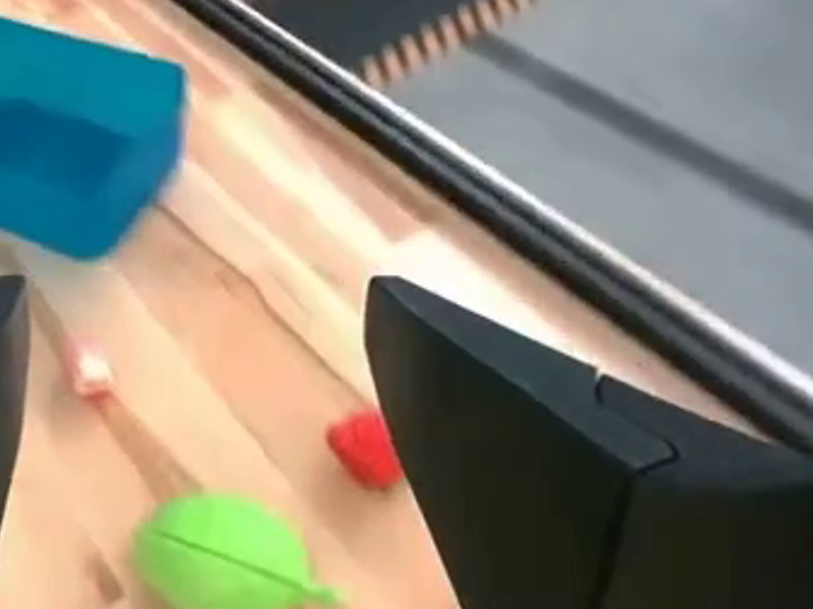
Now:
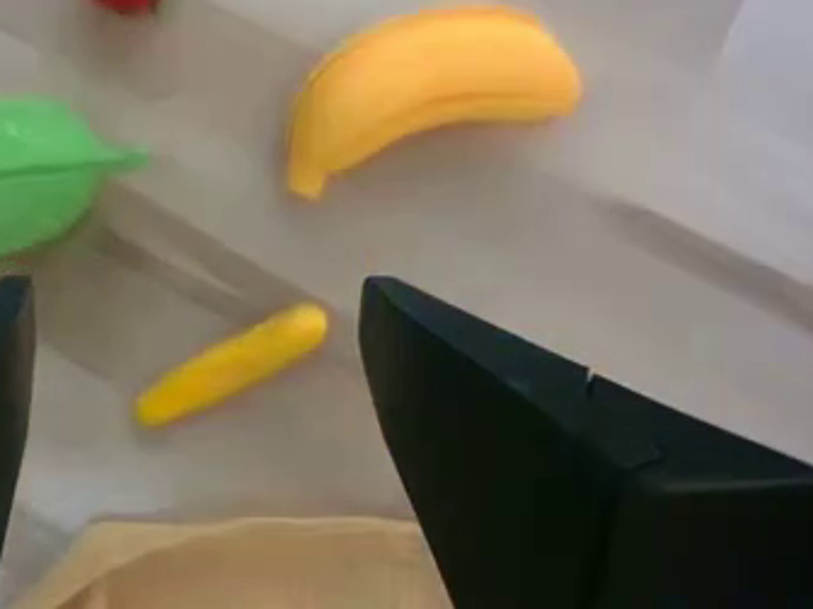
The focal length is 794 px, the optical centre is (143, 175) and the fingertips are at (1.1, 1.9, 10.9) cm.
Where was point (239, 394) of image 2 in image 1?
out of view
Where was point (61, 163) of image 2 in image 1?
[277, 573]
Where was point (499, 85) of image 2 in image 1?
out of view
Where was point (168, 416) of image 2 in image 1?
out of view
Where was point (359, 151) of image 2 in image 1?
out of view
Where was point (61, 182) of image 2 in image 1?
[271, 588]
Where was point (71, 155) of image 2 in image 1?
[286, 571]
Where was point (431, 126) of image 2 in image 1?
out of view
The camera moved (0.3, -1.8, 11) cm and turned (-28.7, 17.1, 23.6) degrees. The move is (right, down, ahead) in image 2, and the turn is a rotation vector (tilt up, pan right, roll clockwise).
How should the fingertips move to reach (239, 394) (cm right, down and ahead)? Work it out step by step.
In image 1: out of view, so can't triangulate
Estimated depth ≈ 24.8 cm
Right of the camera = (x - centre x) × depth / focal length = (239 - 143) × 24.8 / 794 = 3.0 cm
Down from the camera = (y - centre y) × depth / focal length = (394 - 175) × 24.8 / 794 = 6.8 cm
Offset = (right, down, depth) - fingertips = (3.0, 6.8, 24.8) - (1.1, 1.9, 10.9) = (1.9, 4.9, 13.9) cm
Would closing now pinch that exact spot? no
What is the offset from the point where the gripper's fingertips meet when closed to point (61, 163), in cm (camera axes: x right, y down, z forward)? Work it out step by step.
In image 1: (277, 573)
Lens distortion: too large to triangulate
Estimated depth ≈ 22.9 cm
Right of the camera = (x - centre x) × depth / focal length = (61 - 143) × 22.9 / 794 = -2.4 cm
Down from the camera = (y - centre y) × depth / focal length = (163 - 175) × 22.9 / 794 = -0.3 cm
Offset = (right, down, depth) - fingertips = (-2.4, -0.3, 22.9) - (1.1, 1.9, 10.9) = (-3.5, -2.2, 12.0) cm
Would closing now pinch that exact spot? no
